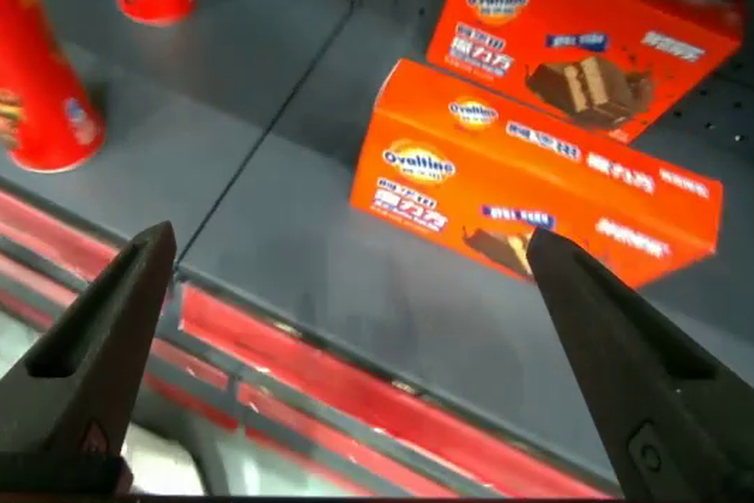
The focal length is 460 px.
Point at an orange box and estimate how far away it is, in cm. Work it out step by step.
Location: (482, 171)
Opposite edges: (368, 130), (695, 260)
Span in the image = sqrt((695 - 368)^2 + (260 - 130)^2) = 352 px
Real span ≈ 17.7 cm
Distance = focal length * real span / span in the image = 460 * 17.7 / 352 = 23.1 cm
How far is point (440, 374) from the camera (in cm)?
28.5
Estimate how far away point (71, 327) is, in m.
0.083
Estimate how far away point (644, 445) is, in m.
0.079
